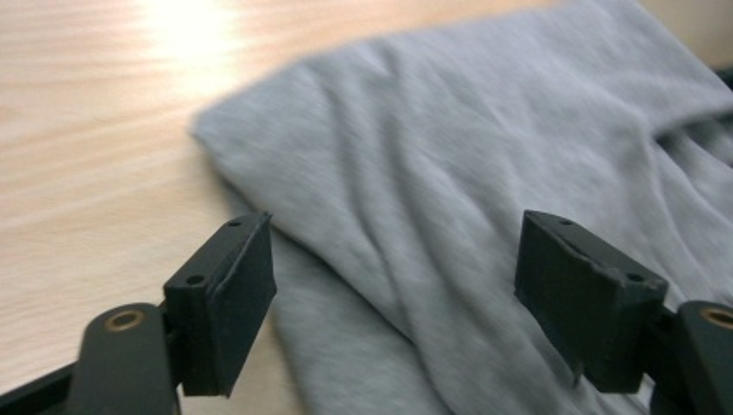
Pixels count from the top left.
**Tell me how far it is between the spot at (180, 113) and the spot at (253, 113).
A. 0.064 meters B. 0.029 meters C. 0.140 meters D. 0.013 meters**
B

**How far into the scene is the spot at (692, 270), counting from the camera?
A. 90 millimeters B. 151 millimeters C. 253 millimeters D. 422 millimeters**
B

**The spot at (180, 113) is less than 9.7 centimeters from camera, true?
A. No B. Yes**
A

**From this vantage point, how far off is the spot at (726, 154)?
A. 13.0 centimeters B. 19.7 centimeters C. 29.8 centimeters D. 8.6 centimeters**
B

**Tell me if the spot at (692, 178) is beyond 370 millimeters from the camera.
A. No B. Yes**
A

